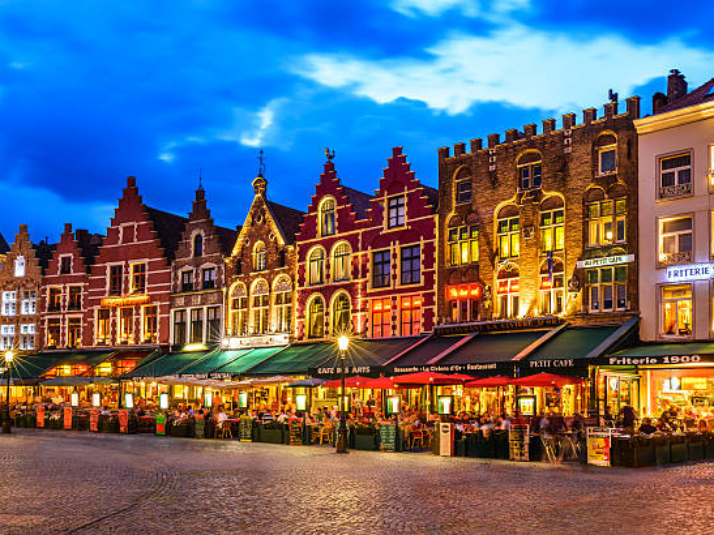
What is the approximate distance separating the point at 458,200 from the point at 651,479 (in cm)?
2223

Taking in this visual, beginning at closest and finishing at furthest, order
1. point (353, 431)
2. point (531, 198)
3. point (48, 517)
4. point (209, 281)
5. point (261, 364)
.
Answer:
point (48, 517), point (353, 431), point (531, 198), point (261, 364), point (209, 281)

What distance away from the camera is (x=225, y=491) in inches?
707

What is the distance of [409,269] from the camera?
4261cm

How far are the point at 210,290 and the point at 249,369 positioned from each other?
995 centimetres

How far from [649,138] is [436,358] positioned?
39.0 ft

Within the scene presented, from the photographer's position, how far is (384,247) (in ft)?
143

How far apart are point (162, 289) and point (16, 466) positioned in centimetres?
3256

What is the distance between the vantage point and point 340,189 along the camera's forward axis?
46317 millimetres

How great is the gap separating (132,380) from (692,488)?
119 feet

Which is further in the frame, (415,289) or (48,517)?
(415,289)

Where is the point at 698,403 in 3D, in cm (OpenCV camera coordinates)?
(1215, 485, 3213)

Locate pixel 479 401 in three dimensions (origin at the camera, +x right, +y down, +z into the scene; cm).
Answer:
(512, 558, 3779)

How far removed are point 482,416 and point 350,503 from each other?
16208 mm

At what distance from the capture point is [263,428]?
35.0 meters

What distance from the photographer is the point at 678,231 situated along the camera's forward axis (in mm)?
33378

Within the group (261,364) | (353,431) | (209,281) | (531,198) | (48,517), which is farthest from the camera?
(209,281)

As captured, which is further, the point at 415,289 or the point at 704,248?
the point at 415,289

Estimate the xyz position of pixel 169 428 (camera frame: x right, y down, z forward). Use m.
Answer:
(-8.17, 7.01, 39.42)

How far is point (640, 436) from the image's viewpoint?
2354 cm

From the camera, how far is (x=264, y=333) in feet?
160

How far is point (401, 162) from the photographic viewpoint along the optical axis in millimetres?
43427

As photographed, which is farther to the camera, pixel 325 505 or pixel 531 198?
pixel 531 198
